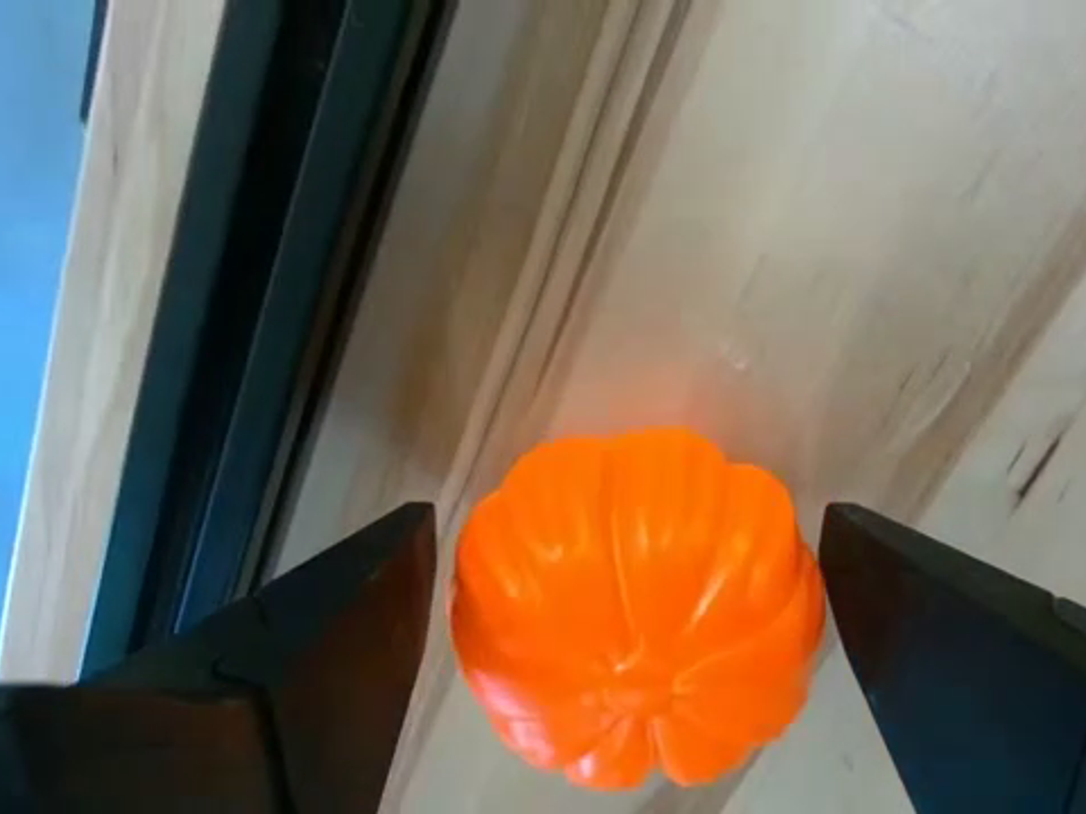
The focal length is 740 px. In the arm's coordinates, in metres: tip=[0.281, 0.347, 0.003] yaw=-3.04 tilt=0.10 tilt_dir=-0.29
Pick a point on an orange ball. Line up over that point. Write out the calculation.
Orange ball: at (636, 600)
Where the gripper would land: (645, 541)
Gap right in the picture ≈ -0.001 m
Gap up in the picture ≈ 0.002 m
Picture right, in the arm's axes = (cos(yaw), sin(yaw)) = (cos(-3.04), sin(-3.04)) = (-0.995, -0.101)
Picture up, in the arm's axes = (-sin(yaw), cos(yaw)) = (0.101, -0.995)
Move = gap right · picture right + gap up · picture up = -0.001 · (-0.995, -0.101) + 0.002 · (0.101, -0.995) = (0.001, -0.002) m
Goal = tip + move = (0.281, 0.347) + (0.001, -0.002) = (0.282, 0.345) m
Length of the move = √(0.001² + (-0.002)²) = 0.002 m
Already lined up (within 0.02 m)? 0.002 < 0.02, so yes
